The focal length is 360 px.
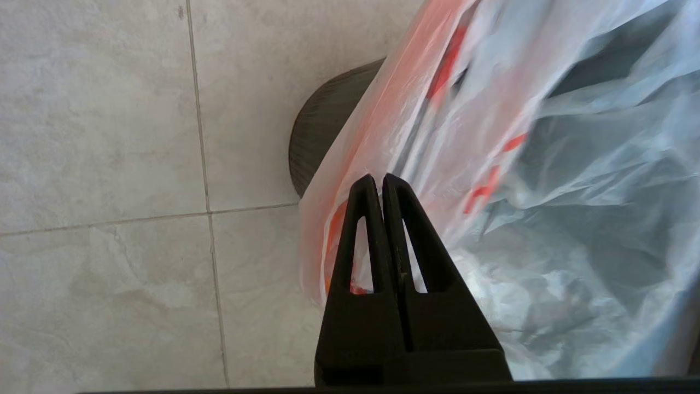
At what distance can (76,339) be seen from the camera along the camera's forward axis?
14.35 inches

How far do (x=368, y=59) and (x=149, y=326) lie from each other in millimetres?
385

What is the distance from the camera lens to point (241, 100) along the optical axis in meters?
0.370

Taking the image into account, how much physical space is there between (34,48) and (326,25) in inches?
10.37

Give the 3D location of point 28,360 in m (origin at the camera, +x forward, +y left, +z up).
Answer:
(0.352, 0.320, -0.159)

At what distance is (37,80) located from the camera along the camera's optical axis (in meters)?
0.308

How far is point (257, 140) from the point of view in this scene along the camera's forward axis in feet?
1.262

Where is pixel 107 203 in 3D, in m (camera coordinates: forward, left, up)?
(0.348, 0.239, -0.003)

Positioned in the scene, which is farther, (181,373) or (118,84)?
(181,373)

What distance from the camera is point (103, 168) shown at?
0.340 meters

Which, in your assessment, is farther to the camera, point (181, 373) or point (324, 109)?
point (181, 373)

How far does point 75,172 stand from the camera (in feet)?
1.093

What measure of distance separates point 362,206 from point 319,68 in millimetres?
313

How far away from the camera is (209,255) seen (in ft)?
1.291

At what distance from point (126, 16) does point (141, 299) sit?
279 mm

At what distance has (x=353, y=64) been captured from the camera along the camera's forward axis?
40.1 centimetres

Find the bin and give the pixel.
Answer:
[322, 142]
